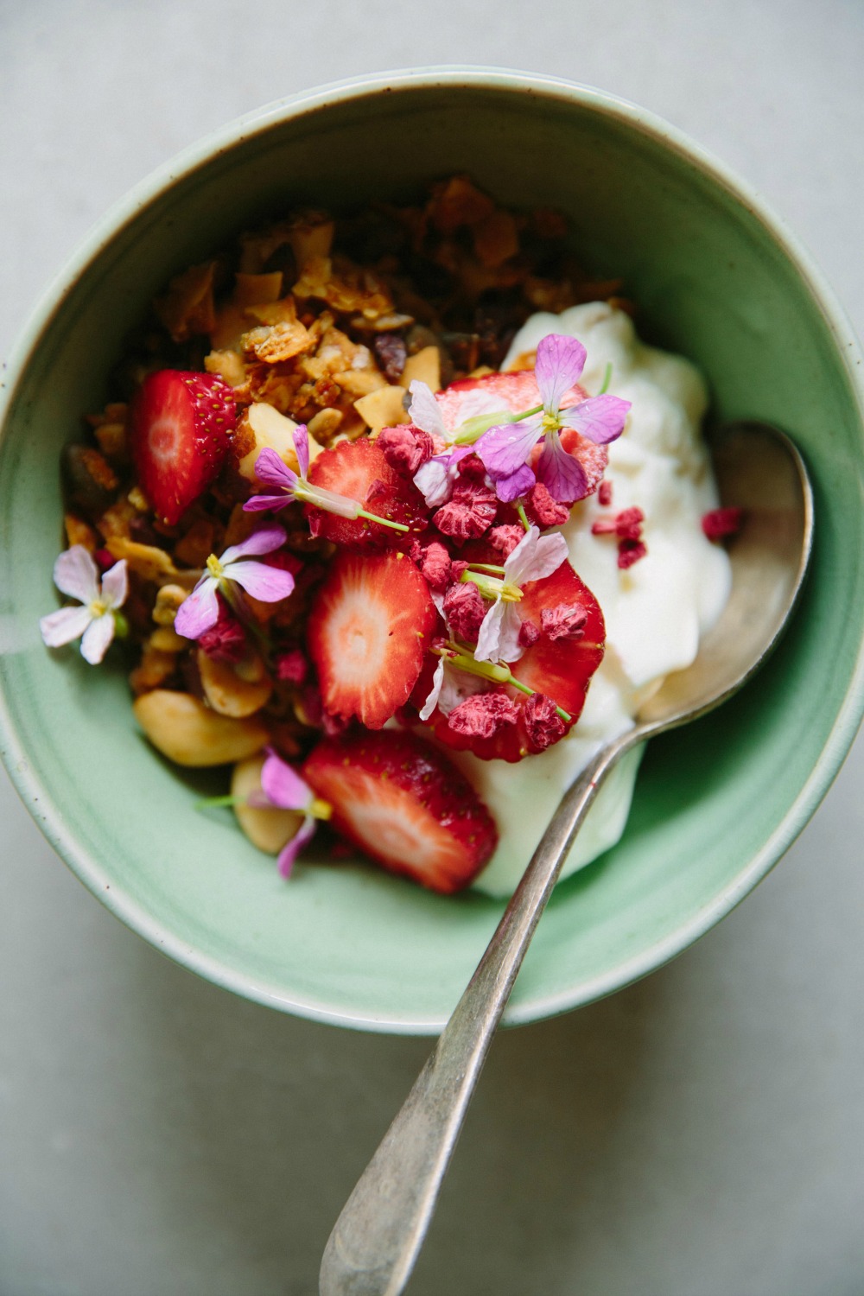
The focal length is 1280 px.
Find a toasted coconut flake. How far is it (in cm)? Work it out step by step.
Location: (188, 303)
Edge pixels: (175, 341), (206, 262)
Span in pixels = sqrt((206 - 175)^2 + (341 - 262)^2) = 85 px
Real span ≈ 1.4 cm
Distance = focal length * real span / span in pixels = 1280 * 1.4 / 85 = 21.1 cm
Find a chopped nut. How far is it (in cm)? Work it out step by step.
Location: (261, 816)
Edge pixels: (238, 764), (280, 849)
Span in pixels = sqrt((280 - 238)^2 + (849 - 764)^2) = 95 px
Real span ≈ 1.7 cm
Distance = focal length * real span / span in pixels = 1280 * 1.7 / 95 = 22.9 cm
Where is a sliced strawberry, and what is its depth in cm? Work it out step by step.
Location: (539, 666)
Edge pixels: (477, 754), (591, 594)
Span in pixels = sqrt((591 - 477)^2 + (754 - 594)^2) = 196 px
Real span ≈ 3.2 cm
Distance = focal length * real span / span in pixels = 1280 * 3.2 / 196 = 20.9 cm
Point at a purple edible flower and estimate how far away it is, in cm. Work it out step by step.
Location: (548, 427)
Edge pixels: (513, 499), (584, 349)
Span in pixels = sqrt((584 - 513)^2 + (499 - 349)^2) = 166 px
Real span ≈ 2.6 cm
Distance = focal length * real span / span in pixels = 1280 * 2.6 / 166 = 20.0 cm
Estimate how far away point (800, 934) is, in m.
0.255
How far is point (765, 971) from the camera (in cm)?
25.5
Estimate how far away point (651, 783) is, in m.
0.232
